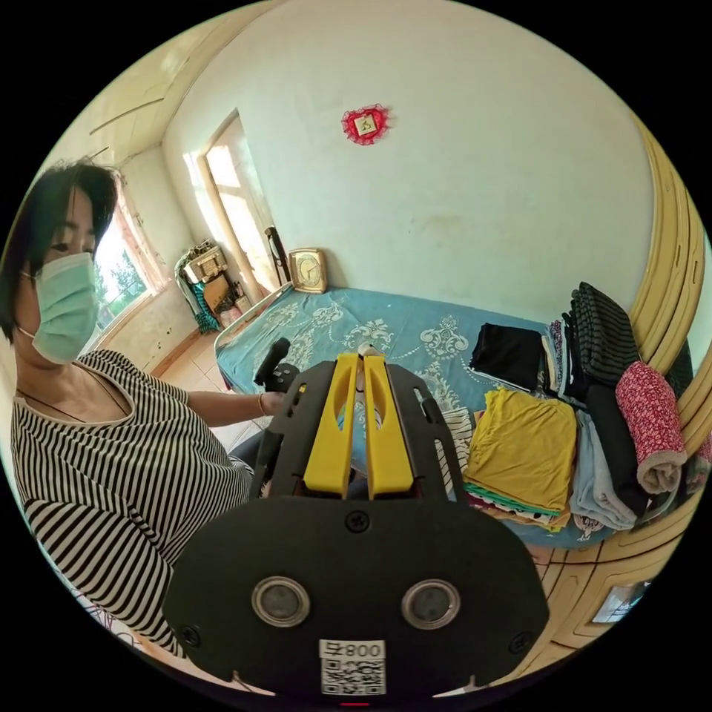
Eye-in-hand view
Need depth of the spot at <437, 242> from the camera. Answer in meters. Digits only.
1.047

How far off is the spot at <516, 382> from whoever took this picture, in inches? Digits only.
29.4

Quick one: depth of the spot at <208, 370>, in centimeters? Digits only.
250.9

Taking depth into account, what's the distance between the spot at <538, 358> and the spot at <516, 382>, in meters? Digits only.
0.226

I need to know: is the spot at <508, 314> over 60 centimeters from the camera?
Yes.

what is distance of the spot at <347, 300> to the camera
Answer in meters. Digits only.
1.526

